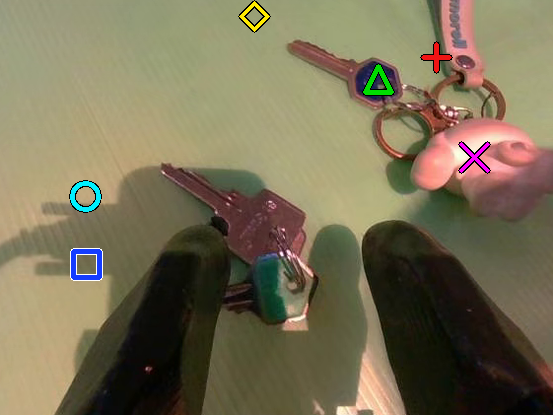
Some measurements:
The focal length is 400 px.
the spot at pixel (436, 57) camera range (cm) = 17.9
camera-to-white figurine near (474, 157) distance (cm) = 13.6
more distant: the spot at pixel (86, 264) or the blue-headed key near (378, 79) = blue-headed key near (378, 79)
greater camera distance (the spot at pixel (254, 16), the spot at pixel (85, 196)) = spot at pixel (254, 16)
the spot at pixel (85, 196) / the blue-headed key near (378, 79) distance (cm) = 12.3
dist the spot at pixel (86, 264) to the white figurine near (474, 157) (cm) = 13.3
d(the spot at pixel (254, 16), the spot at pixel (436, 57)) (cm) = 8.3
